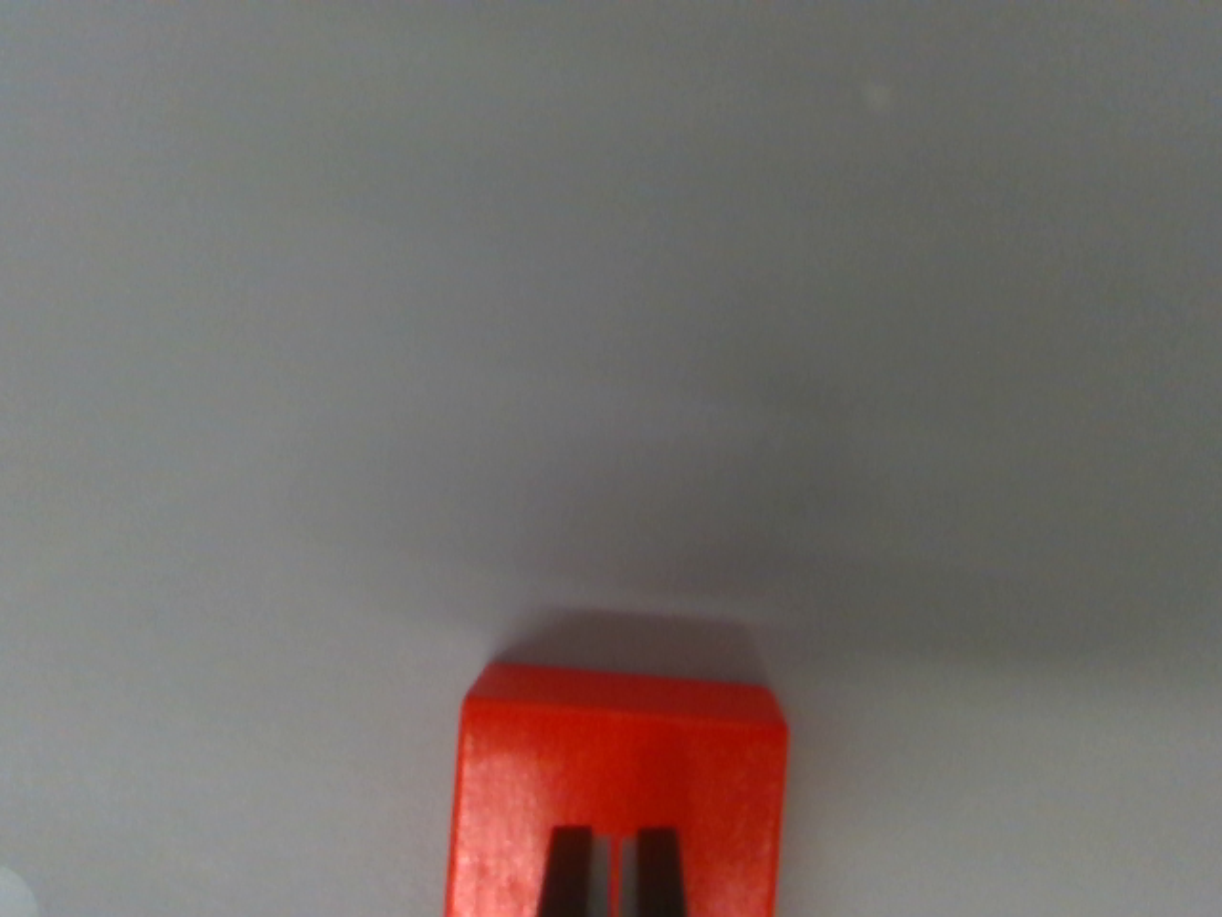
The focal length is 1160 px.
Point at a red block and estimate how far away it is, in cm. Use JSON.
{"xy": [621, 755], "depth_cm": 15.6}
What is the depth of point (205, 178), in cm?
17.3
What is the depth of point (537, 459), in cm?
17.5
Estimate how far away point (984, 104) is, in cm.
16.9
